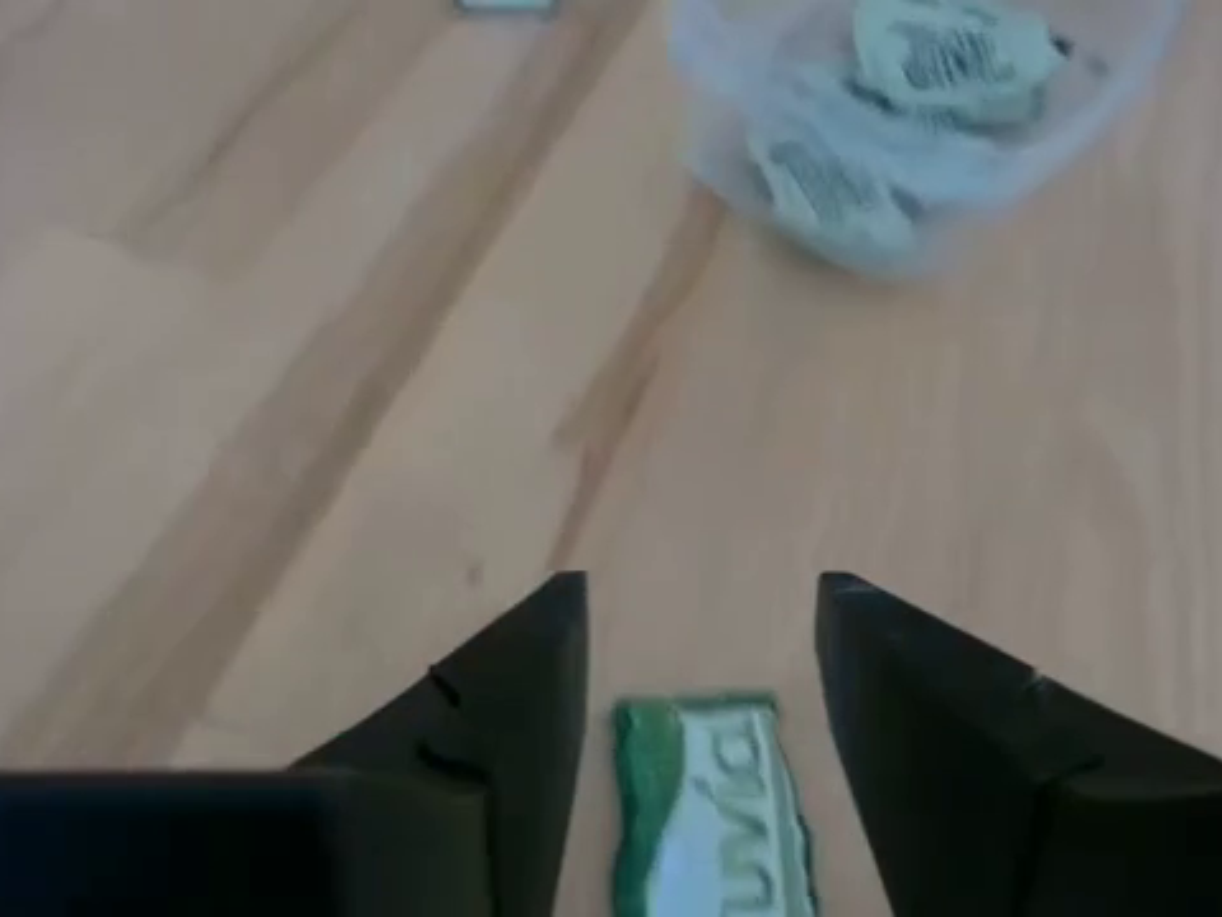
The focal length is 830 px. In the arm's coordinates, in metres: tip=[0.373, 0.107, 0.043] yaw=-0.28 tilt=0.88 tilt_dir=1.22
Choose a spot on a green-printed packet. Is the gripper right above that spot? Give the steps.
Green-printed packet: at (714, 831)
Going straight down, the gripper lands at: (656, 691)
Error right in the picture ≈ 0.008 m
Error up in the picture ≈ -0.024 m
Picture right, in the arm's axes = (cos(yaw), sin(yaw)) = (cos(-0.28), sin(-0.28)) = (0.961, -0.276)
Picture up, in the arm's axes = (-sin(yaw), cos(yaw)) = (0.276, 0.961)
Move = error right × picture right + error up × picture up = 0.008 × (0.961, -0.276) + (-0.024) × (0.276, 0.961) = (0.001, -0.025) m
New position = tip + move = (0.373, 0.107) + (0.001, -0.025) = (0.374, 0.082) m
Length of the move = √(0.001² + (-0.025)²) = 0.025 m
Lined up (within 0.02 m)? 0.025 ≥ 0.02, so no
